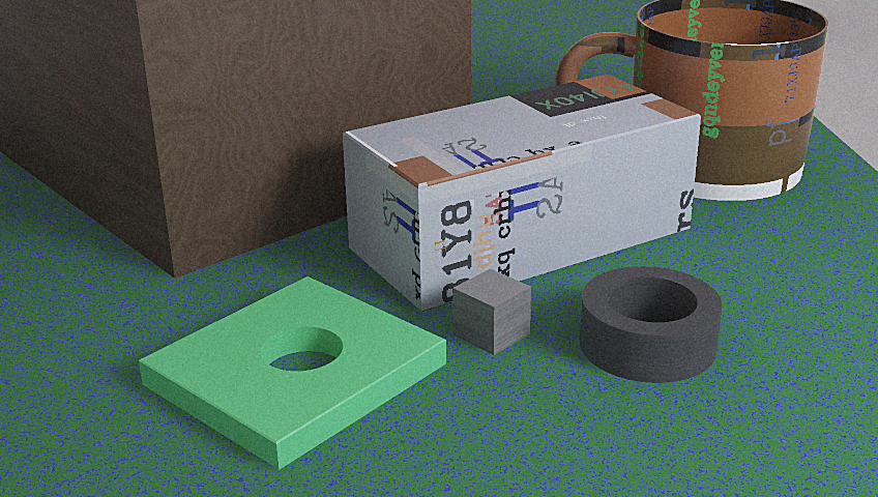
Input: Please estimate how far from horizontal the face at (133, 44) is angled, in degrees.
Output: 90
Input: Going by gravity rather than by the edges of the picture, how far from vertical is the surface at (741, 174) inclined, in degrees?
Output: 3
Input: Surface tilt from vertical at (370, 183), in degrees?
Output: 0
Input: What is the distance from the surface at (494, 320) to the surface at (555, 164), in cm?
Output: 7.4
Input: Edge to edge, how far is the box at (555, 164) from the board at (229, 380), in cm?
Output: 2.0
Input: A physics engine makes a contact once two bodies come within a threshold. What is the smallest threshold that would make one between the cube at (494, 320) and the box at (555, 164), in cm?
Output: 1.5
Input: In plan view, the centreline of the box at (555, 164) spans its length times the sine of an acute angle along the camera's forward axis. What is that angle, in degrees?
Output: 30
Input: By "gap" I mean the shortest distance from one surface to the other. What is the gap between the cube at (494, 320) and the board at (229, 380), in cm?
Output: 1.5
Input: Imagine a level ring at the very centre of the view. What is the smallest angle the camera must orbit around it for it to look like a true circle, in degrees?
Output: 63
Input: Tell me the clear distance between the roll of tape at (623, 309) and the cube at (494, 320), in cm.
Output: 1.8
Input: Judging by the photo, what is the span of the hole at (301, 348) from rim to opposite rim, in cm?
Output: 2.8
